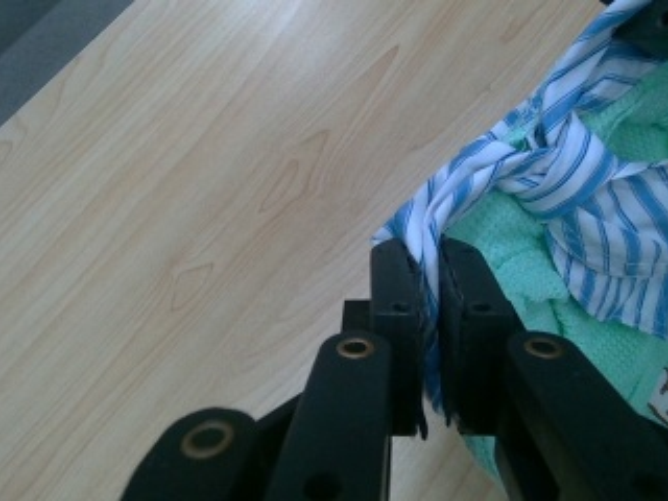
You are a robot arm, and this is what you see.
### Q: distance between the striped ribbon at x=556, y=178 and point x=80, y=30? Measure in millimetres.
1274

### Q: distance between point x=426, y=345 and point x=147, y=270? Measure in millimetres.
202

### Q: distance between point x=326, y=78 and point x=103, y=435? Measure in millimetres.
225

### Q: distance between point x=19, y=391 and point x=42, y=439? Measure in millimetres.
29

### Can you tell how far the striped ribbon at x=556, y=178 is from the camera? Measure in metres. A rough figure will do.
0.09

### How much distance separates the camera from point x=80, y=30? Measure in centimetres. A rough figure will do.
108

